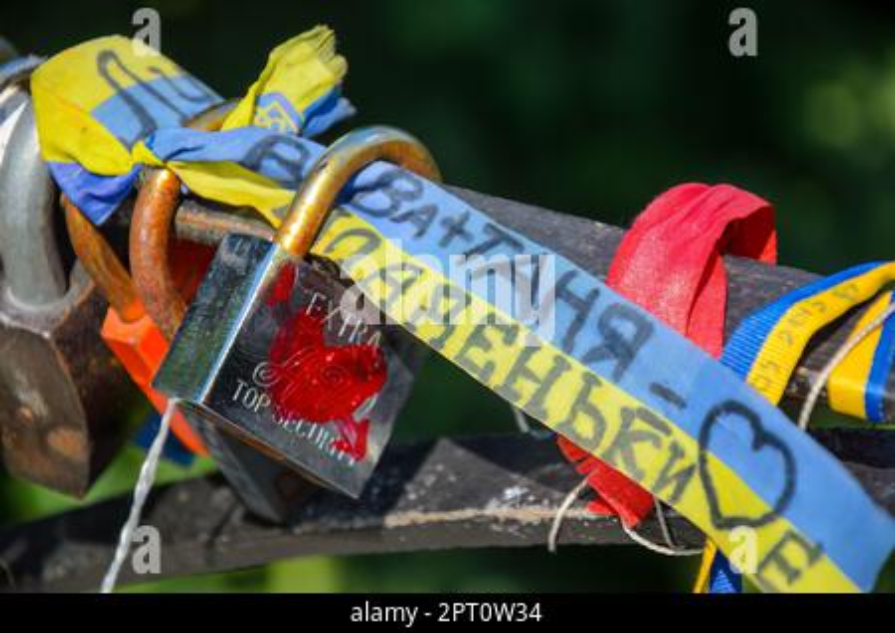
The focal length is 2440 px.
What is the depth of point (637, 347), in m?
0.50
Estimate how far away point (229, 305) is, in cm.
52.2
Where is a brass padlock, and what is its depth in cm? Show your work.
Position in the image: (299, 335)
Endpoints: (279, 458), (335, 144)
Size in pixels = √((335 - 279)² + (458 - 144)²) = 319 px
True size ≈ 6.9 cm
Depth = focal length · true size / size in pixels = 2440 · 6.9 / 319 = 52.8 cm
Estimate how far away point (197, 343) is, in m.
0.53
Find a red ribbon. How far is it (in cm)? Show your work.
Position in the image: (679, 295)
Endpoints: (595, 510), (718, 188)
Size in pixels = √((718 - 595)² + (510 - 188)²) = 345 px
True size ≈ 7.3 cm
Depth = focal length · true size / size in pixels = 2440 · 7.3 / 345 = 51.6 cm
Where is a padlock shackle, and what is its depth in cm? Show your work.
Position in the image: (160, 233)
Endpoints: (150, 317), (205, 110)
Size in pixels = √((205 - 150)² + (317 - 110)²) = 214 px
True size ≈ 4.8 cm
Depth = focal length · true size / size in pixels = 2440 · 4.8 / 214 = 54.7 cm
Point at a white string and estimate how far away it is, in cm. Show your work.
Position in the image: (140, 498)
Endpoints: (106, 592), (174, 399)
Size in pixels = √((174 - 106)² + (592 - 399)²) = 205 px
True size ≈ 4.7 cm
Depth = focal length · true size / size in pixels = 2440 · 4.7 / 205 = 55.9 cm
